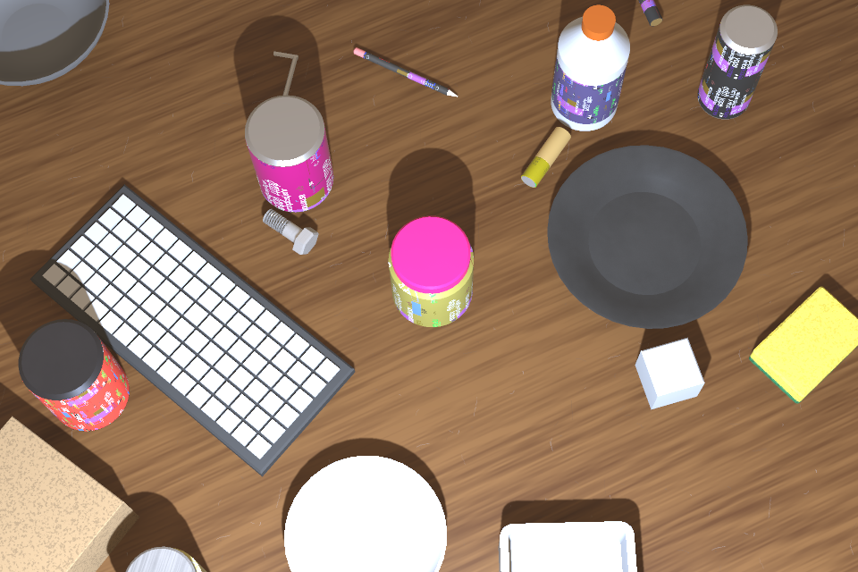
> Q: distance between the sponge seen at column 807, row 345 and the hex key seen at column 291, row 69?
The distance is about 58cm.
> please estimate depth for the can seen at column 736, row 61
It's roughly 127cm from the lens.
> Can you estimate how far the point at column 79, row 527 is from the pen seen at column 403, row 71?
Around 55cm, point to point.
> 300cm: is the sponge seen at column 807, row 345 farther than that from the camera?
no
